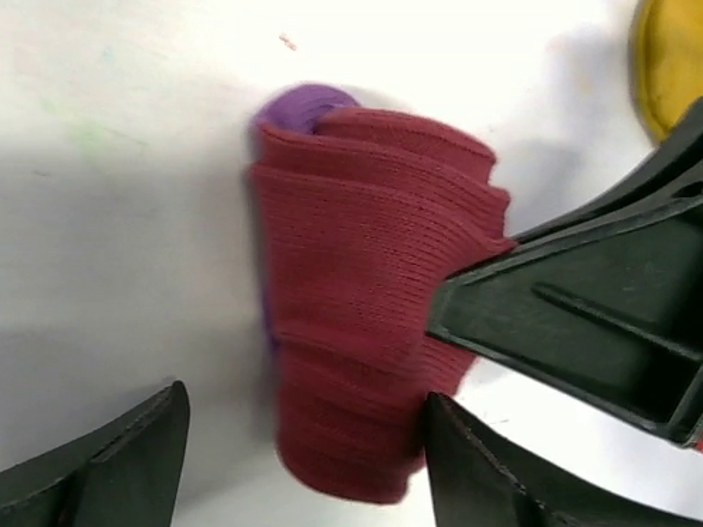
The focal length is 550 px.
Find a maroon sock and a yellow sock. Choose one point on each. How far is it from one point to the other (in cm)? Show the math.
Maroon sock: pixel (381, 206), depth ~ 13.7 cm
Yellow sock: pixel (682, 57), depth ~ 29.5 cm
Gap in the image plane ~ 21.5 cm
Depth gap = 29.5 - 13.7 = 15.8 cm
Straight-line distance = sqrt(gap in the image plane**2 + depth gap**2) = sqrt(21.5**2 + 15.8**2) = 26.7 cm
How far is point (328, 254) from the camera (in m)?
0.144
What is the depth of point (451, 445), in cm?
11.8
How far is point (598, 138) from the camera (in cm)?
27.5
